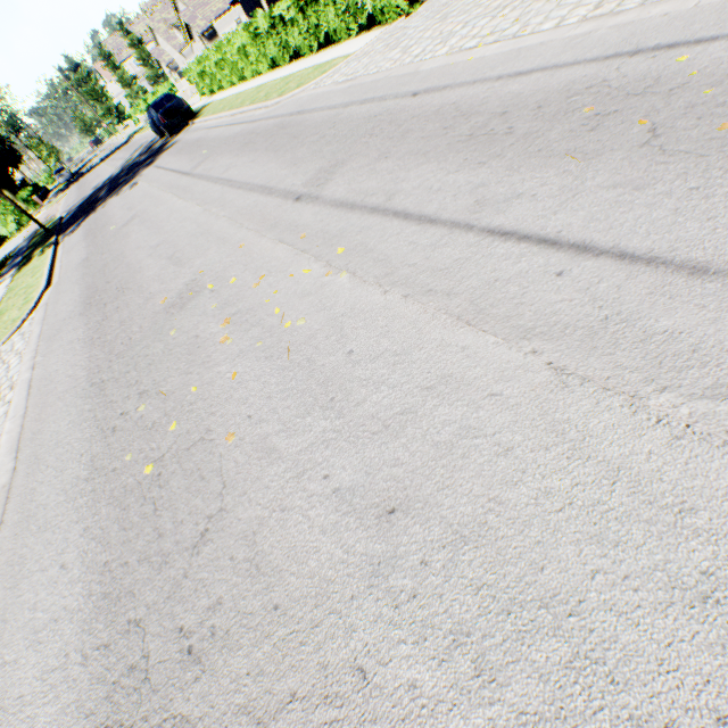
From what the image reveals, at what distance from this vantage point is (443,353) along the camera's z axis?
8.34 ft

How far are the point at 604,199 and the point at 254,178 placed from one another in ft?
22.3

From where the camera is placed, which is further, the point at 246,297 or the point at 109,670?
the point at 246,297

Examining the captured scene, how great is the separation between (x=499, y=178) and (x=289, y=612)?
387cm

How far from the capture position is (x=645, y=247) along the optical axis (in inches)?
91.0

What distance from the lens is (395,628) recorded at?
1.70m

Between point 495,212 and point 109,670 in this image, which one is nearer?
point 109,670

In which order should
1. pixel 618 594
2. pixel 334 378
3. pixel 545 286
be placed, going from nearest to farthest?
1. pixel 618 594
2. pixel 545 286
3. pixel 334 378

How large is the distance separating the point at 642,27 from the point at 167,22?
62.3m

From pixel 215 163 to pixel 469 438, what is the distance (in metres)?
11.3

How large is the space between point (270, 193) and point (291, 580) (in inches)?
244

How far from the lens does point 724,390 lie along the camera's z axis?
5.49 ft

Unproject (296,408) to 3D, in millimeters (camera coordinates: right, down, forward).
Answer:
(-534, 354, 2871)

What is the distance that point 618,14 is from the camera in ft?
14.4

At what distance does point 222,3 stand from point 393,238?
5110 centimetres

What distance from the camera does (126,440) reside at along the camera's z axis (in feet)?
12.2

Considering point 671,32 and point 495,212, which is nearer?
point 495,212

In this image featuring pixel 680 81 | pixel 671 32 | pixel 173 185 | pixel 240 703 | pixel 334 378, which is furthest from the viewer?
pixel 173 185

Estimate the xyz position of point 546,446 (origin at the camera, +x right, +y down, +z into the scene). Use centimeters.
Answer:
(94, 42, 187)

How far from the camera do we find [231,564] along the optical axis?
230cm

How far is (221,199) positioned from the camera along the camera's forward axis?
303 inches

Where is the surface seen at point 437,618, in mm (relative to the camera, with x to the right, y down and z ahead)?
(332, 1151, 1647)

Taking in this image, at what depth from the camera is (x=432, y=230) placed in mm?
3488
